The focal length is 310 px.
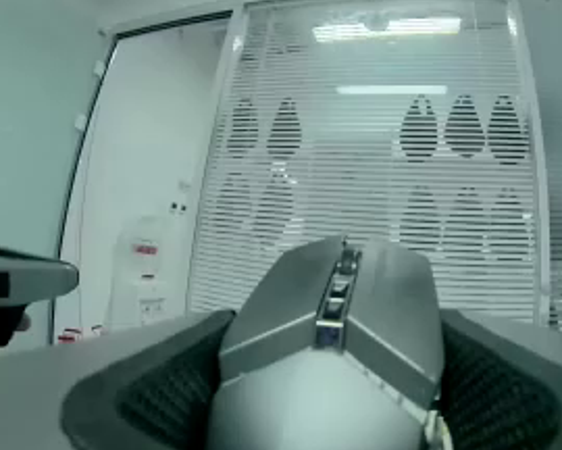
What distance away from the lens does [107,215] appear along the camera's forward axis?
1.579 m

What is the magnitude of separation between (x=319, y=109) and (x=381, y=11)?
0.504 m

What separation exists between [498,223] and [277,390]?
3.436 ft

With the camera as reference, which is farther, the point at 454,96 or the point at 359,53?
the point at 359,53

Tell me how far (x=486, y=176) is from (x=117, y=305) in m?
1.699

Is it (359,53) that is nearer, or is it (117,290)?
(359,53)

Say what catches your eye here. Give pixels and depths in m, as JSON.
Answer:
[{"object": "mouse", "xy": [319, 442], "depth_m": 0.076}]

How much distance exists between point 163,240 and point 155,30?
44.14 inches

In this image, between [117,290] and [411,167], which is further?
[117,290]

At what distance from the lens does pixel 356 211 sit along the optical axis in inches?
41.54

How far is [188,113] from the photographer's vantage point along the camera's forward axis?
4.595 ft

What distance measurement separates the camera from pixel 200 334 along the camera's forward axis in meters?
0.094

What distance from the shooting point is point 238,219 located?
3.973ft

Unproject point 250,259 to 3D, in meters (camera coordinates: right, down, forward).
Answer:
(-0.109, 0.125, 1.177)

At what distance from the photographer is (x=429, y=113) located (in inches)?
38.15

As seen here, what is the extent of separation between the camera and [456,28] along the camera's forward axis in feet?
3.021

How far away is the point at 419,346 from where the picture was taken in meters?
0.083

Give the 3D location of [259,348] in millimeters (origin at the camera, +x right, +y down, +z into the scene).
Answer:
(-7, 35, 91)
